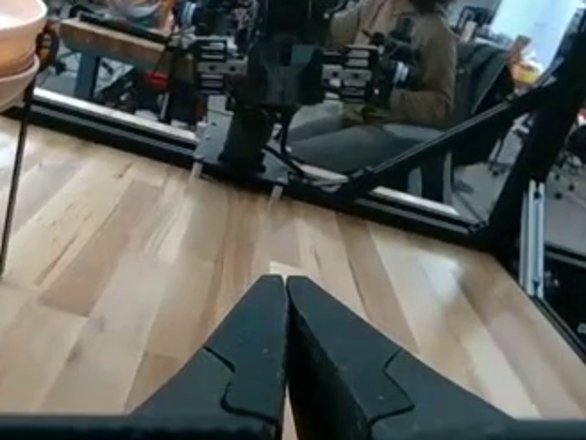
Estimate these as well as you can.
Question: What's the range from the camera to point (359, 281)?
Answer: The camera is 60.5 centimeters from point (359, 281).

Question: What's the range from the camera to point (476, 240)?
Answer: The camera is 81.5 centimeters from point (476, 240).

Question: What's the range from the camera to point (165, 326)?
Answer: The camera is 42.6 centimeters from point (165, 326).

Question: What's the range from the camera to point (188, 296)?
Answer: The camera is 47.3 centimeters from point (188, 296).

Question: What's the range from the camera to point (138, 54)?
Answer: The camera is 172.2 centimeters from point (138, 54).

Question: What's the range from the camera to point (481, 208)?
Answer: The camera is 85.1 centimeters from point (481, 208).

